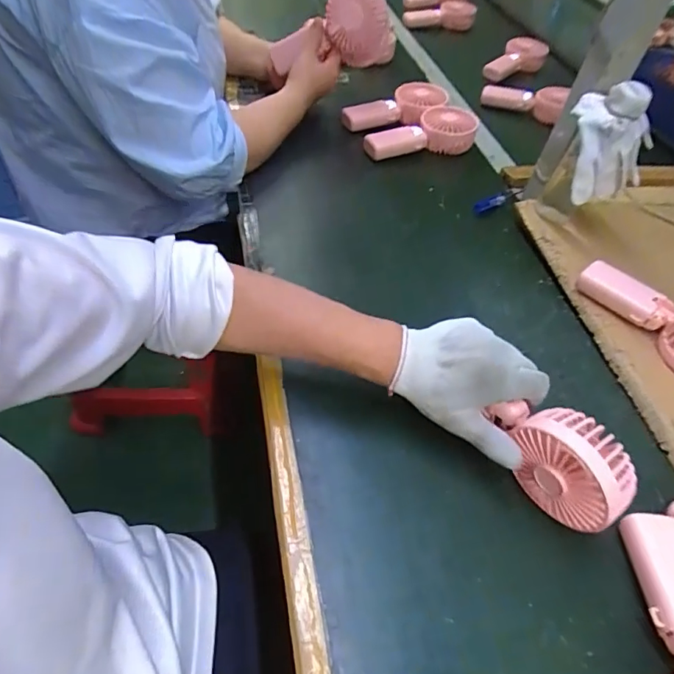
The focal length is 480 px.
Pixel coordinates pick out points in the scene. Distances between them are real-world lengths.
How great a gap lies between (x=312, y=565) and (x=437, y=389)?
164 mm

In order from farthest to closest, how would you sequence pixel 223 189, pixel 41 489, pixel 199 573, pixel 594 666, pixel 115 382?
pixel 115 382, pixel 223 189, pixel 199 573, pixel 594 666, pixel 41 489

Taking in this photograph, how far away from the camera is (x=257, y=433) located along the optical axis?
1.114 metres

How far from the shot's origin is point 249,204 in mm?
597

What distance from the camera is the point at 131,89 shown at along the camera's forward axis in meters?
0.510

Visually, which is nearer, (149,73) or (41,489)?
(41,489)

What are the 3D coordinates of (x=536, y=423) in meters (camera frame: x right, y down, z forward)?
(0.150, 0.065, 0.358)

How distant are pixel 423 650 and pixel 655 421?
302 mm

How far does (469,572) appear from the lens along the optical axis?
353 mm

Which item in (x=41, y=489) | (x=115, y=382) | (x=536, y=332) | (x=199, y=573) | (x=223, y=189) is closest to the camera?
(x=41, y=489)

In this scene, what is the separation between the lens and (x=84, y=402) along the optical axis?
103.5 cm

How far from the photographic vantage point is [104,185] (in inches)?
26.41

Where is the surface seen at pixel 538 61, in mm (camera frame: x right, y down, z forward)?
(402, -550, 950)

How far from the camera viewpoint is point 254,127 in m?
0.739

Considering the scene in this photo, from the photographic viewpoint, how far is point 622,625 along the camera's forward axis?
1.102ft

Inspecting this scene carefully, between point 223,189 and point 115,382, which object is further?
point 115,382

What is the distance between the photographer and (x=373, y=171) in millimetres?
698

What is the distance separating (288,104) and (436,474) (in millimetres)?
580

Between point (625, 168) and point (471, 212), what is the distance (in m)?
0.186

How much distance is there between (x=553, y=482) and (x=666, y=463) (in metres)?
0.158

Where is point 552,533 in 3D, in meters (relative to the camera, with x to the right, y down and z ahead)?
(0.169, 0.155, 0.375)

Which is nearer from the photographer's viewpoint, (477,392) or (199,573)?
(477,392)

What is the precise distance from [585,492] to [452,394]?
114 mm
